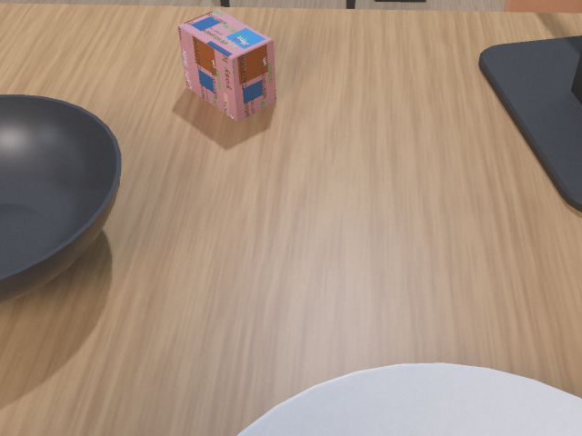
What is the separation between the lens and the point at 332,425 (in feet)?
1.27

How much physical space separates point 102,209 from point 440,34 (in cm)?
39.2

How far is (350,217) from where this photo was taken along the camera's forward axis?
524 millimetres

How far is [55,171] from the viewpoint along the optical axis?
1.783ft

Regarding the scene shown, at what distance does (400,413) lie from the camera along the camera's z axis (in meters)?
0.39

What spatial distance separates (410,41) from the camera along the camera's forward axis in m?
0.70

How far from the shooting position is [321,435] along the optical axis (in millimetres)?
384

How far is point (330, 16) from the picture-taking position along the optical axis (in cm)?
73.4

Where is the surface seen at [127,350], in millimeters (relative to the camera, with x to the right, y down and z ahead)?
(-95, 77, 445)

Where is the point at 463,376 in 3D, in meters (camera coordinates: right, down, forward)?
(0.090, 0.083, 0.400)

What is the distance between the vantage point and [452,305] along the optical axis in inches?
18.25

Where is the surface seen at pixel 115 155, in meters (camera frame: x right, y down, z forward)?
(-0.113, -0.040, 0.490)

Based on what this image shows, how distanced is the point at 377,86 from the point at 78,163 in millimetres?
257

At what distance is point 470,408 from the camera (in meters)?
0.39
